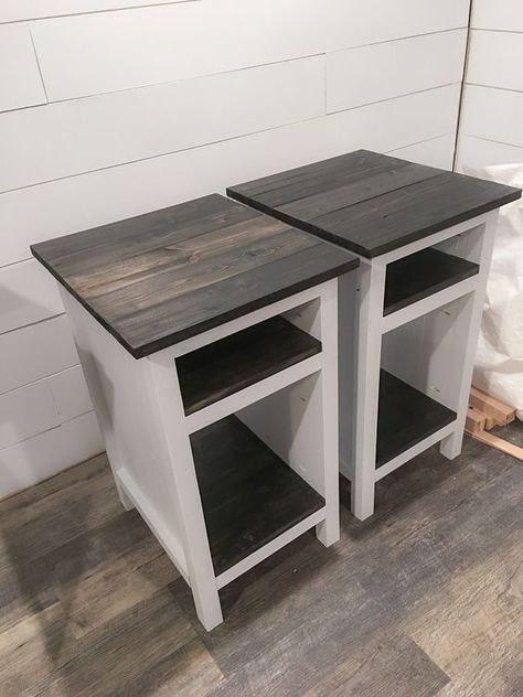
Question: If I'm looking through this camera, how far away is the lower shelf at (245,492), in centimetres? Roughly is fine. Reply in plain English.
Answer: The z-distance from the camera to the lower shelf at (245,492) is 179 centimetres.

